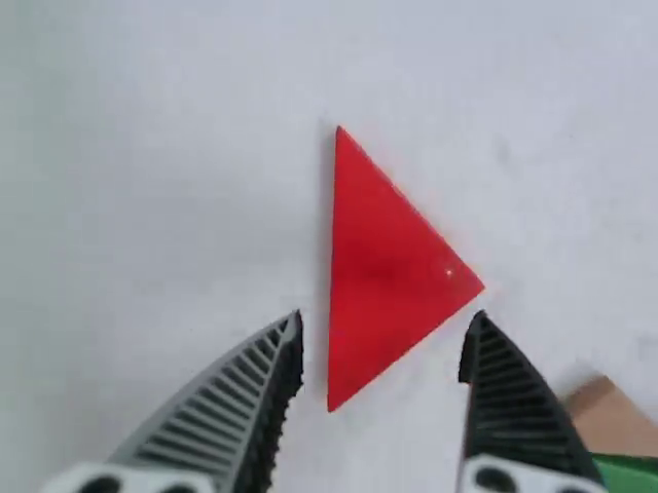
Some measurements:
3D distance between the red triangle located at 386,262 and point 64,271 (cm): 12
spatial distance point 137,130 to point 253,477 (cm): 12
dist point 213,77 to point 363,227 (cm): 7
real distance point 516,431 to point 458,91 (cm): 11
